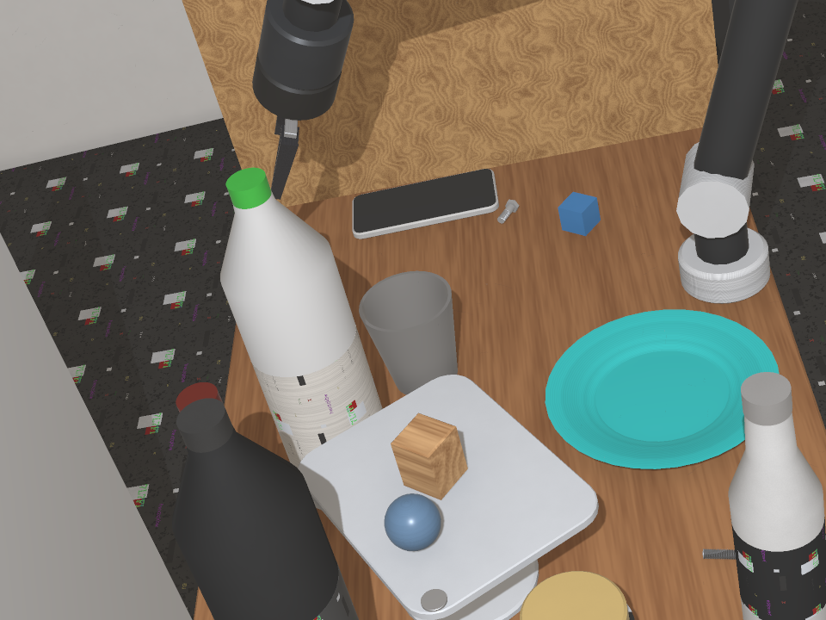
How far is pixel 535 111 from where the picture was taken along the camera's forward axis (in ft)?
5.17

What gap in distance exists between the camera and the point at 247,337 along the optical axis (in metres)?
1.09

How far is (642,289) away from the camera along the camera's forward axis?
4.363 ft

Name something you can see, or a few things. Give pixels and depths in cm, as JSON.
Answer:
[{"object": "block", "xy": [579, 213], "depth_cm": 139.9}, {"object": "bolt", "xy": [508, 209], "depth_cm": 146.1}]

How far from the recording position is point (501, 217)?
4.770ft

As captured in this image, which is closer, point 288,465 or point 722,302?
point 288,465

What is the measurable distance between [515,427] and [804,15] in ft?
8.70

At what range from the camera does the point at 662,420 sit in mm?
1186

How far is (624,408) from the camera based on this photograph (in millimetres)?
1207

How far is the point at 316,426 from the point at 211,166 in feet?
8.05

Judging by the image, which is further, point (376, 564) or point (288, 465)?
point (376, 564)

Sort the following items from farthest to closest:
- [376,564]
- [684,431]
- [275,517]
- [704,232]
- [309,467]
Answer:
1. [704,232]
2. [684,431]
3. [309,467]
4. [376,564]
5. [275,517]

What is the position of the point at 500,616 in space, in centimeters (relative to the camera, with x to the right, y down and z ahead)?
(6.5, 22.9, 106.0)

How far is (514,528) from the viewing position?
98.9cm

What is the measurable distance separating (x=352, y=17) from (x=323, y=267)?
0.821ft

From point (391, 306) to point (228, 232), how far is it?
79.37 inches

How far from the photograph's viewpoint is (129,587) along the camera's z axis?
1813mm

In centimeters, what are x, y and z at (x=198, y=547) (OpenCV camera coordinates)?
(-13.0, 14.4, 85.8)
